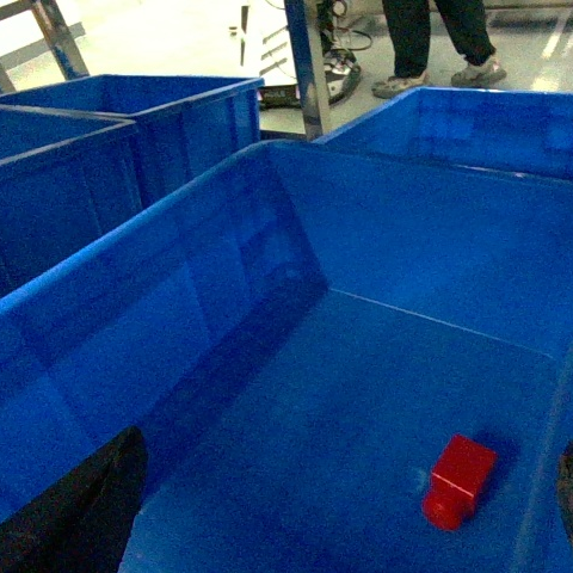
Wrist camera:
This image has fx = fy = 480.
camera to the block distance pls
(Unit: cm) Answer in JSON.
Answer:
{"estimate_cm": 30.1}
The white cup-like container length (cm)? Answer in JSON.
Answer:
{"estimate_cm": null}
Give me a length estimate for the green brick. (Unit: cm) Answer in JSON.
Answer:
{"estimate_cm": null}
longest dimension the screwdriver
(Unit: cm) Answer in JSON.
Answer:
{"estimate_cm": null}
